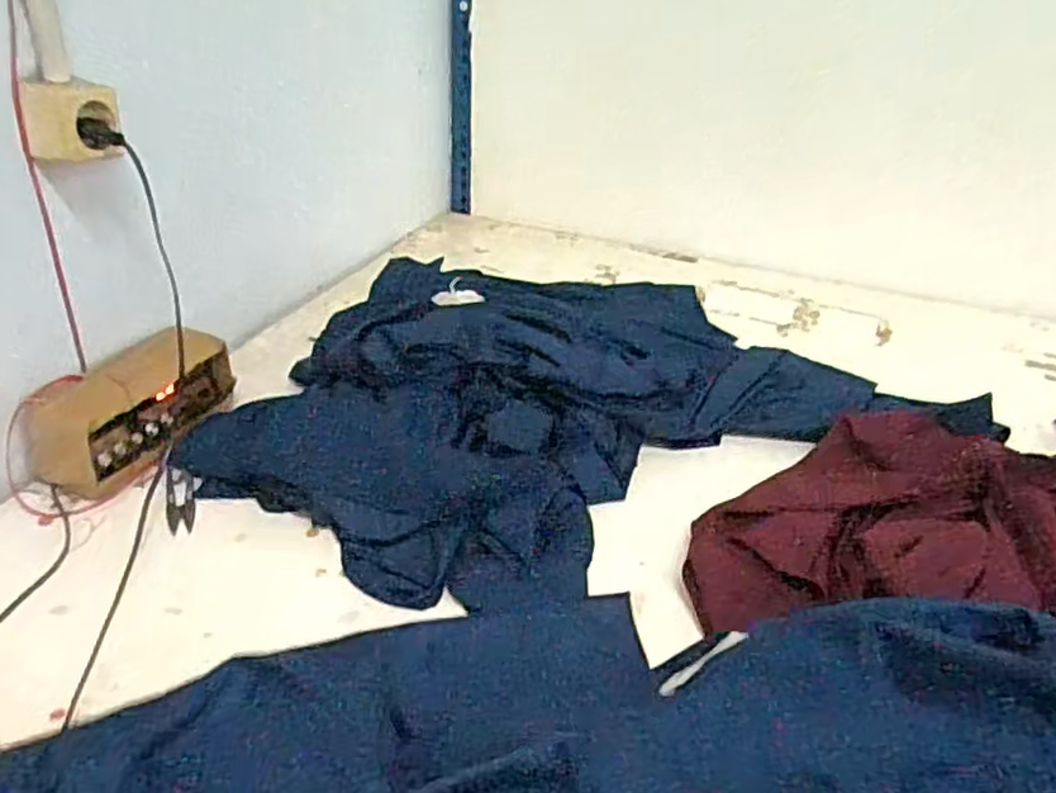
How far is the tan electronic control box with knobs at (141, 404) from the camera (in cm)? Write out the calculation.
Edge pixels: (29, 465), (231, 367)
Real span: about 21.1 cm
Span in pixels = sqrt((231 - 29)^2 + (465 - 367)^2) = 225 px
Focal length: about 790 px
Distance from the camera = focal length * real span / span in pixels = 790 * 21.1 / 225 = 74.1 cm
